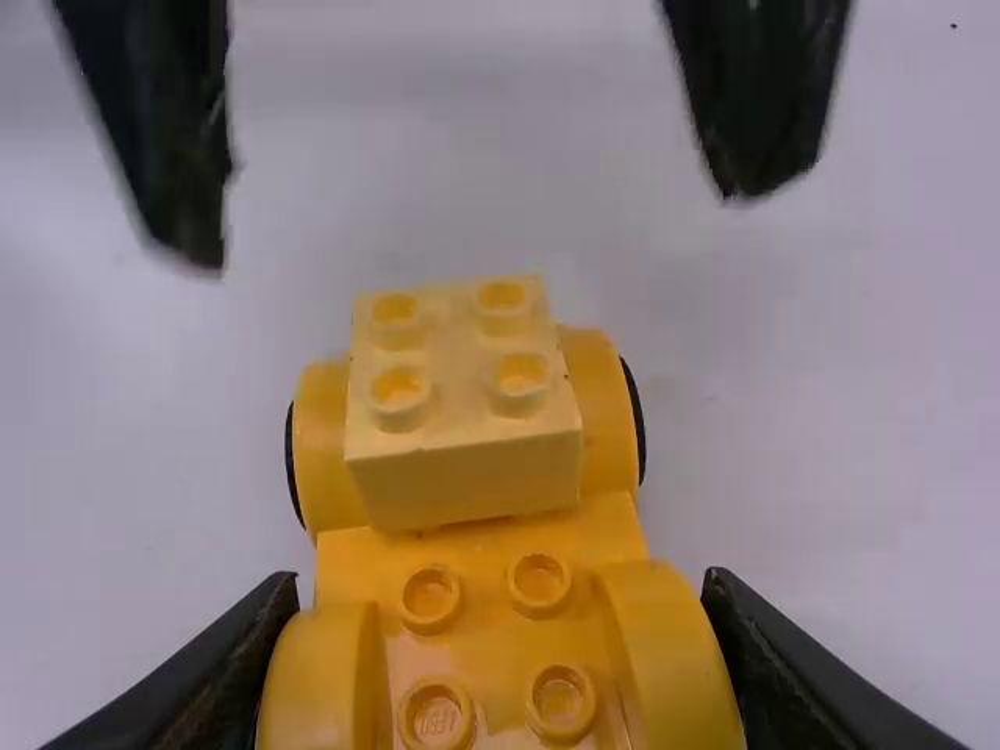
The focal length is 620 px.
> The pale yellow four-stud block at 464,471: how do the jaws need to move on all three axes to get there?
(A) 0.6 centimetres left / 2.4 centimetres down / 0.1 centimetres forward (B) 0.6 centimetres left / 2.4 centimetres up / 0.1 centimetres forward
B
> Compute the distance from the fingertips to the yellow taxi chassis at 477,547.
1.1 centimetres
